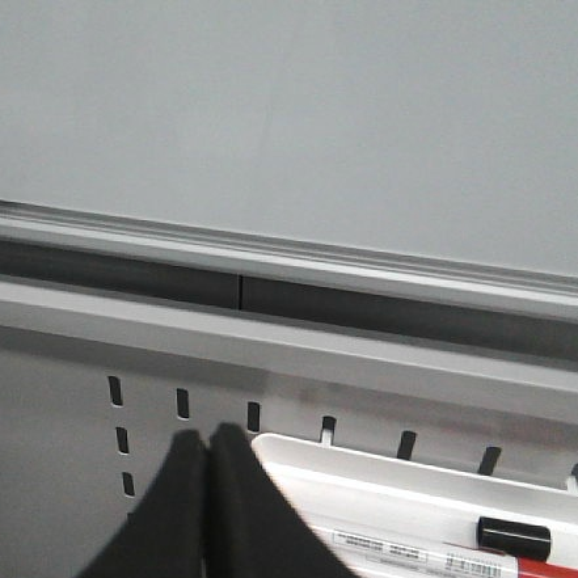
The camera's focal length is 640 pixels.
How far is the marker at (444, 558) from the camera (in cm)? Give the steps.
True size ≈ 1.5 cm
Endpoints: (441, 576), (448, 545)
Size in pixels = sqrt((448 - 441)^2 + (576 - 545)^2) = 32 px
Distance = focal length * true size / size in pixels = 640 * 1.5 / 32 = 30.0 cm
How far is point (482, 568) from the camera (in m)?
0.310
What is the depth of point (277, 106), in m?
0.238
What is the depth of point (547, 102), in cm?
21.6
